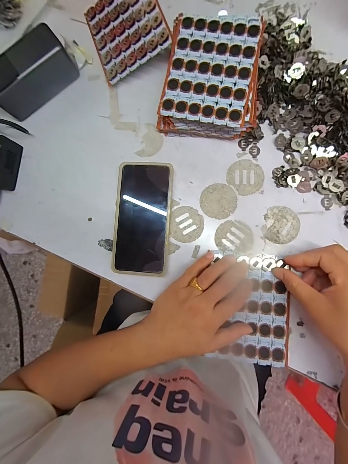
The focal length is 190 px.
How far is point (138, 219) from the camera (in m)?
0.279
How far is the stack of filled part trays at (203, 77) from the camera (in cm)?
27.9
